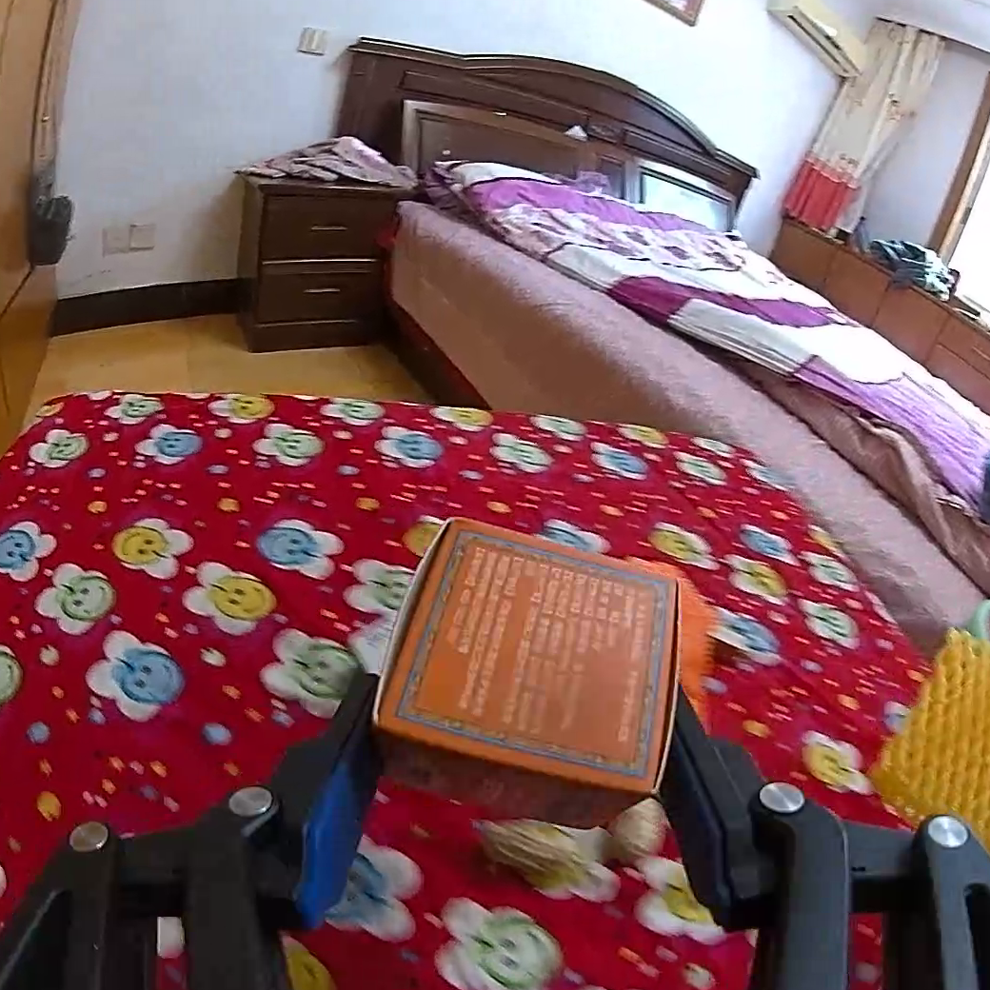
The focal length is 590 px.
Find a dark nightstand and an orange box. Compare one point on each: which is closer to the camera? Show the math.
Dark nightstand: at (315, 270), depth: about 148.0 cm
Orange box: at (531, 649), depth: about 9.5 cm
Comparison: 9.5 < 148.0
Closer to the camera: orange box
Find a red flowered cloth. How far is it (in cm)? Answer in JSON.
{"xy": [148, 668], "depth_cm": 19.0}
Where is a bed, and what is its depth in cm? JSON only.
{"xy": [626, 365], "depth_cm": 95.9}
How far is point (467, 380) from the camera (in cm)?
134.2
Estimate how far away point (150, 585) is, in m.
0.219
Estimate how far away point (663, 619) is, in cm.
10.2
